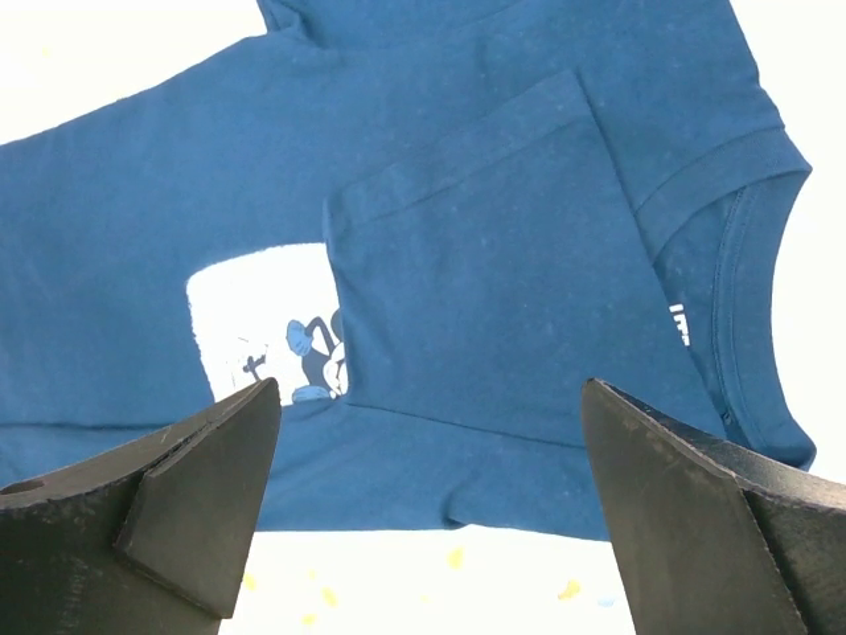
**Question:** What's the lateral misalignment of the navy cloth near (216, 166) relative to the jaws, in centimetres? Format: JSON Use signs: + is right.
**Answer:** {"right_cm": -14.0}

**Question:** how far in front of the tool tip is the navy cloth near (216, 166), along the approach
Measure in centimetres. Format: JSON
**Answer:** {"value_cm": 21.1}

